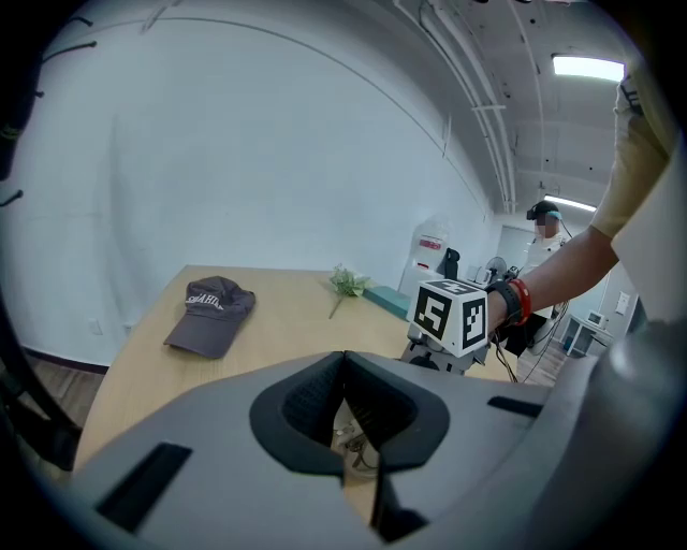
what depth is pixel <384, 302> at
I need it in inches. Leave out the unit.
26.9
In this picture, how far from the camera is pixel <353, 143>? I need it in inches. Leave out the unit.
37.7
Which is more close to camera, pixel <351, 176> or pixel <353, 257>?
pixel <351, 176>
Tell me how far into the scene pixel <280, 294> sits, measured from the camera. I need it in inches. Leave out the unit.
23.1
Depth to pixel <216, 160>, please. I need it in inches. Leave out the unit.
23.0
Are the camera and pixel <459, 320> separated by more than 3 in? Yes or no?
Yes
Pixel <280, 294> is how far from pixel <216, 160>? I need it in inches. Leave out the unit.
29.7
